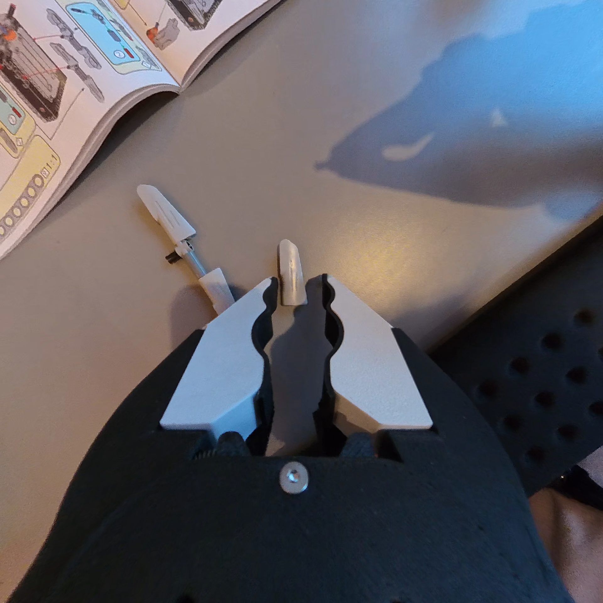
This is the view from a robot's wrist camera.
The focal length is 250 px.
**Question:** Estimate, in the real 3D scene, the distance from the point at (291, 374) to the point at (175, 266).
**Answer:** roughly 0.099 m

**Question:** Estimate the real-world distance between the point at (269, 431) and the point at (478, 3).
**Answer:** roughly 0.284 m

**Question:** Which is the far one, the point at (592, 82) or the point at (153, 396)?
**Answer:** the point at (592, 82)

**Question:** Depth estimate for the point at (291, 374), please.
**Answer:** roughly 0.160 m

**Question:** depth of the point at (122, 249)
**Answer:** roughly 0.155 m

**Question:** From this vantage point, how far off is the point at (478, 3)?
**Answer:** roughly 0.147 m

